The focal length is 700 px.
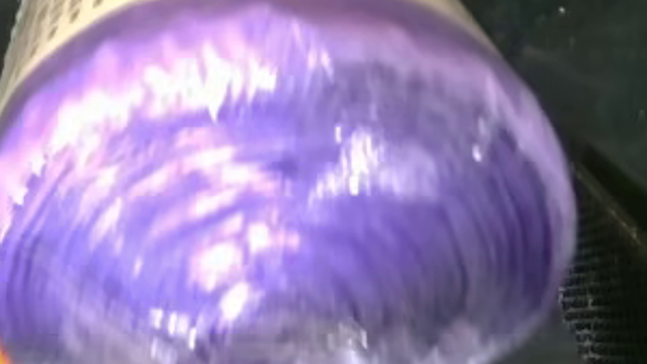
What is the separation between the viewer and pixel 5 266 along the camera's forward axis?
0.191 feet

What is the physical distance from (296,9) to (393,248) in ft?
0.075

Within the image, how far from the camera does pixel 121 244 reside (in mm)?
58

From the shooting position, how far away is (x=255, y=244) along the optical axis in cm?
6.0

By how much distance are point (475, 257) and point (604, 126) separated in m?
0.167

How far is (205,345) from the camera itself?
6.6 centimetres

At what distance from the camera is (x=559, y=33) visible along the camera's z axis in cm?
19.3

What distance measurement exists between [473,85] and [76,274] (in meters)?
0.037

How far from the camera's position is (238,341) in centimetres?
6.7

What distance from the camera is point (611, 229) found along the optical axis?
0.320 ft

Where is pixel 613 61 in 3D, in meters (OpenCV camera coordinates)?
(0.075, -0.032, 0.203)

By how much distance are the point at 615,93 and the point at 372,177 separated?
17.2 centimetres

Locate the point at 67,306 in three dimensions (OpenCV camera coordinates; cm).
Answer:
(-2.4, 1.2, 6.1)

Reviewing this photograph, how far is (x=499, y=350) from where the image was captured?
0.077 metres

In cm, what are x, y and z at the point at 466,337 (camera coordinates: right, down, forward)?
(1.4, 1.5, 7.3)

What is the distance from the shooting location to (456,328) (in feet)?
0.236
